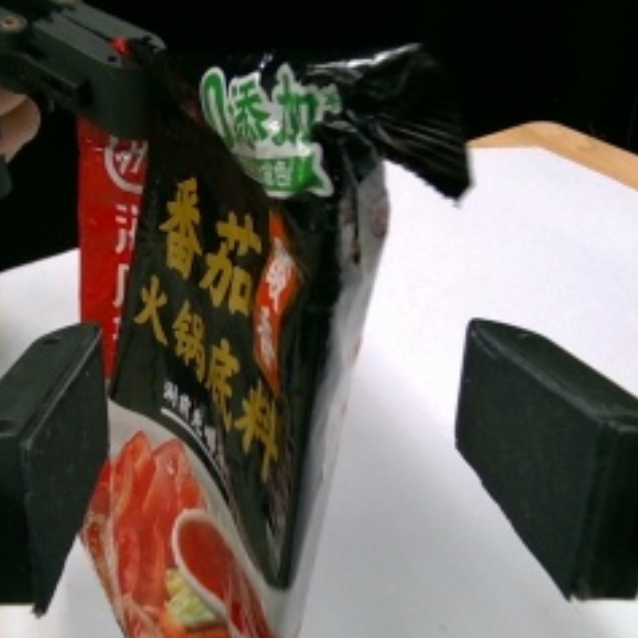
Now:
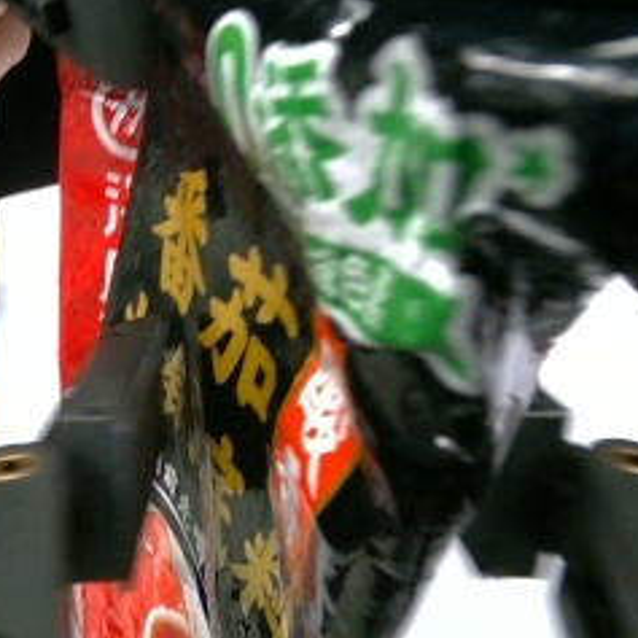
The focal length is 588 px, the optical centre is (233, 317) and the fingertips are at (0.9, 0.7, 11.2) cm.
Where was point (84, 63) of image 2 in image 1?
[102, 125]
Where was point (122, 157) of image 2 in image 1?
[130, 191]
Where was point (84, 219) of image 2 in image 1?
[99, 244]
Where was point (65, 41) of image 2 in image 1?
[89, 111]
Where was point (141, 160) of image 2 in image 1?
[147, 185]
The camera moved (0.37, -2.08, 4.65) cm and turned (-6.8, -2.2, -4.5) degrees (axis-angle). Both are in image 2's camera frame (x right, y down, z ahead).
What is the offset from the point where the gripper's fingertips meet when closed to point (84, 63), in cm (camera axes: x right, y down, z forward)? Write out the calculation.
In image 1: (102, 125)
Lens distortion: small
Corrected for the turn = (102, 125) rotated by (6.8, 2.2, 4.5) degrees = (139, 37)
Disparity in x = 139 - 84 = 55 px
Pixels from centre = 139 - 233 = -94 px
Depth = (focal length * move right - pixels from centre * move ahead) / disparity = (588 * 0.37 - (-94) * 4.65) / 55 = (217.56 - (-437.1)) / 55 = 654.66 / 55 = 11.9 cm
Right of the camera = (x - centre x) * depth / focal length = (84 - 233) * 11.9 / 588 = -3.0 cm
Down from the camera = (y - centre y) * depth / focal length = (63 - 317) * 11.9 / 588 = -5.1 cm
Offset = (right, down, depth) - fingertips = (-3.0, -5.1, 11.9) - (0.9, 0.7, 11.2) = (-3.9, -5.8, 0.7) cm
Between the fingers? no
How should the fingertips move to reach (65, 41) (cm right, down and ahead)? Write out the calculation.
In image 1: (89, 111)
Lens distortion: small
Corrected for the turn = (89, 111) rotated by (6.8, 2.2, 4.5) degrees = (126, 21)
Disparity in x = 126 - 65 = 61 px
Pixels from centre = 126 - 233 = -107 px
Depth = (focal length * move right - pixels from centre * move ahead) / disparity = (588 * 0.37 - (-107) * 4.65) / 61 = (217.56 - (-497.55)) / 61 = 715.11 / 61 = 11.7 cm
Right of the camera = (x - centre x) * depth / focal length = (65 - 233) * 11.7 / 588 = -3.3 cm
Down from the camera = (y - centre y) * depth / focal length = (41 - 317) * 11.7 / 588 = -5.5 cm
Offset = (right, down, depth) - fingertips = (-3.3, -5.5, 11.7) - (0.9, 0.7, 11.2) = (-4.2, -6.2, 0.5) cm
Between the fingers? no
